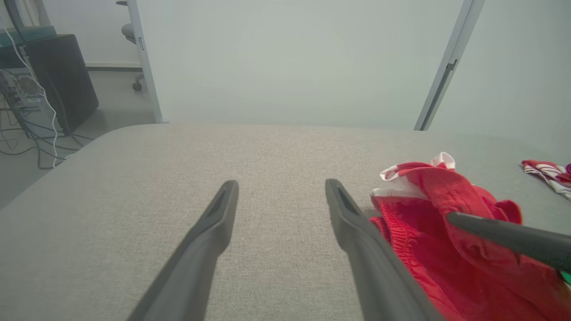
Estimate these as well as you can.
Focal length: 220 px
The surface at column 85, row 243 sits 21.9 centimetres from the camera.
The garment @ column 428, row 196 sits 19.8 centimetres from the camera.
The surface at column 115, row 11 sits 206.3 centimetres from the camera.
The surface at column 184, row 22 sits 62.8 centimetres from the camera.
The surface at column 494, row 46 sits 68.7 centimetres from the camera.
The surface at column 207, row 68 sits 70.6 centimetres from the camera.
